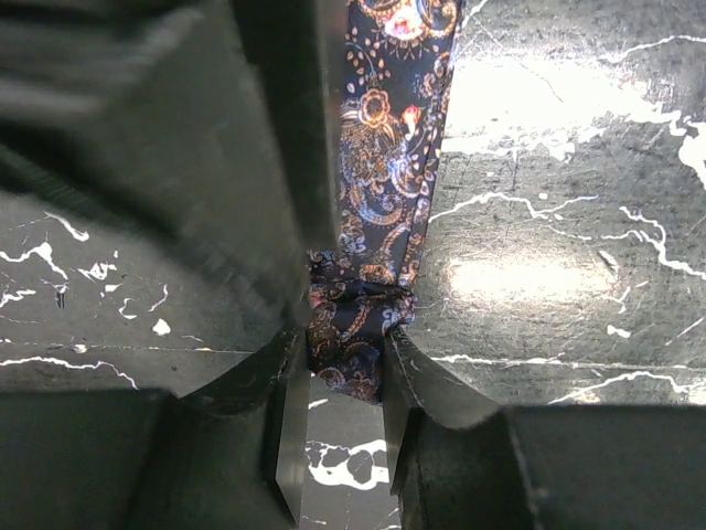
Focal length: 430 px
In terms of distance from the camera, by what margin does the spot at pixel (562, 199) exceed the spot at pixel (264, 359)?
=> Roughly 3.9 cm.
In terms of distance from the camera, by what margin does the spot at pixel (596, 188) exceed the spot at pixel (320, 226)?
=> Roughly 3.1 cm.
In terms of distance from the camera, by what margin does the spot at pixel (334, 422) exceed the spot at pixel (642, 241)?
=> Roughly 3.0 cm.
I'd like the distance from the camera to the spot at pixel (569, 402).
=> It's roughly 16.3 cm from the lens.
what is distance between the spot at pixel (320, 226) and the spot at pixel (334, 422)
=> About 9.7 cm apart.
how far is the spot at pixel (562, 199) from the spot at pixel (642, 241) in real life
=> Just about 3.1 cm.
